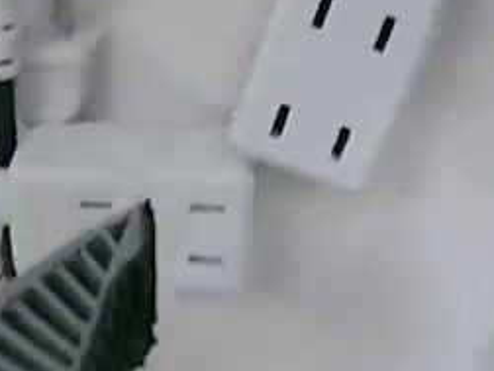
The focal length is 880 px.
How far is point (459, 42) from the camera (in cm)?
18.7
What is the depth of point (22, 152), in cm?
20.3
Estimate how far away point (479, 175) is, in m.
0.19
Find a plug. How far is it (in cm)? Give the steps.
Position in the image: (351, 28)
Endpoints: (279, 0), (423, 56)
Apparent span = √((423 - 279)² + (56 - 0)²) = 155 px
Actual span ≈ 3.1 cm
Distance = focal length · actual span / apparent span = 880 · 3.1 / 155 = 17.6 cm
